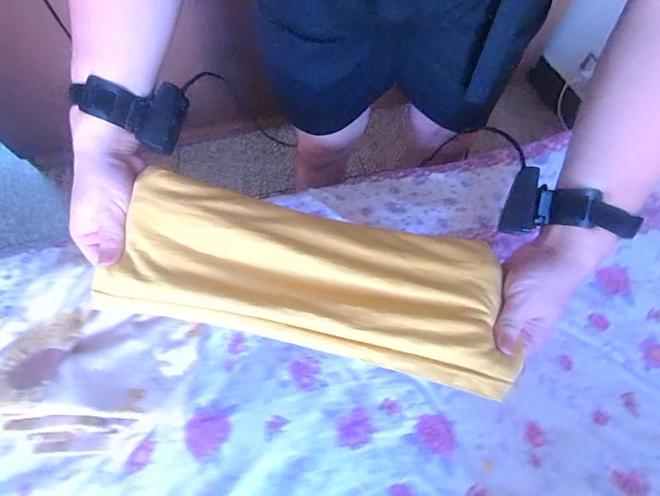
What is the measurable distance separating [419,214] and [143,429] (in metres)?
0.438

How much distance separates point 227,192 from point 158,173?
0.071 metres

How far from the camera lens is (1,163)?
1450 mm

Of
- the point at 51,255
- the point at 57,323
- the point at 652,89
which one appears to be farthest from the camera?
the point at 51,255

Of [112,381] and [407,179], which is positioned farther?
[407,179]

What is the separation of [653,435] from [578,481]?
10.2 centimetres

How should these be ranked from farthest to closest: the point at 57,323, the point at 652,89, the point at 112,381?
1. the point at 57,323
2. the point at 112,381
3. the point at 652,89

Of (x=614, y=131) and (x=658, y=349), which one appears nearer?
(x=614, y=131)

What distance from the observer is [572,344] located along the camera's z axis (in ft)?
1.347

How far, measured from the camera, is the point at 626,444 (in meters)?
0.357

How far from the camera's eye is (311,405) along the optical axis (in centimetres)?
37.4

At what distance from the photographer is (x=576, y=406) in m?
0.378

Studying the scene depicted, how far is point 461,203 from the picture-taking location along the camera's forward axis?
1.695 ft

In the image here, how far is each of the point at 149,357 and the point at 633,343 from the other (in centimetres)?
56.8

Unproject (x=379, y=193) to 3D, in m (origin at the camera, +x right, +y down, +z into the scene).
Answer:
(0.079, -0.087, 0.535)

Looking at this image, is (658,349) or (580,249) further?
(658,349)

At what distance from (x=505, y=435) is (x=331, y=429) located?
0.615 feet

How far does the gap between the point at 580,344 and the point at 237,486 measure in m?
0.424

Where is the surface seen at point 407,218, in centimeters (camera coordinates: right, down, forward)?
(11.7, -4.4, 50.2)

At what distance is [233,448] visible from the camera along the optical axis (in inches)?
13.76

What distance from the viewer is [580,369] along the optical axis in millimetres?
396

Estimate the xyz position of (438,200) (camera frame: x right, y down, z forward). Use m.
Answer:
(0.170, -0.075, 0.524)

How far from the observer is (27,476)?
0.348 metres
